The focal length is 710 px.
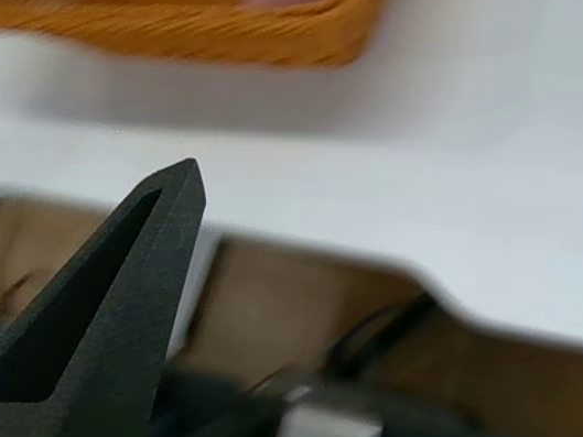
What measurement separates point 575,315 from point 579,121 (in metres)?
0.12

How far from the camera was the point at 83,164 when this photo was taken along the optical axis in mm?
520

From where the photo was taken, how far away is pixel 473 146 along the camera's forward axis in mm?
409

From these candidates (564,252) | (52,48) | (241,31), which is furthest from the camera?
(52,48)

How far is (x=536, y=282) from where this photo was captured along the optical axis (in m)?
0.36

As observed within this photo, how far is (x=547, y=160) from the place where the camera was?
387 millimetres

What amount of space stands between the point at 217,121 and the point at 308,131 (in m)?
0.07

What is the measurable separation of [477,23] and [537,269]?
178 millimetres

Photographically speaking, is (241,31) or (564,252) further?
(241,31)

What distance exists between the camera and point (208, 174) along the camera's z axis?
1.556 feet

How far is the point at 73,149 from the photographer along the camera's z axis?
1.740ft

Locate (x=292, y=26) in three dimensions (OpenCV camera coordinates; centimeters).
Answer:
(0.2, -11.0, 41.0)

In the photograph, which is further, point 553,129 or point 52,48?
point 52,48

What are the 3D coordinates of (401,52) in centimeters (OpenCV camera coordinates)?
(7.3, -10.9, 46.1)

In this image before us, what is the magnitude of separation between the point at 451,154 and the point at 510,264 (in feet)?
0.26

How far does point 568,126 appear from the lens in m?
0.39

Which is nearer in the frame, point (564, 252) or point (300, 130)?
point (564, 252)

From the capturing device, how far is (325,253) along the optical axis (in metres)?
0.42

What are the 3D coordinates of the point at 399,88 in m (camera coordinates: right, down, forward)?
(0.070, -0.083, 0.449)

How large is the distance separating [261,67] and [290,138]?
6.8 centimetres

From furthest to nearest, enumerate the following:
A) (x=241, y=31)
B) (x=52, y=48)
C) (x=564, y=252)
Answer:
(x=52, y=48) → (x=241, y=31) → (x=564, y=252)

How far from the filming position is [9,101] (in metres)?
0.58

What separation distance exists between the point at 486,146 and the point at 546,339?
0.396ft
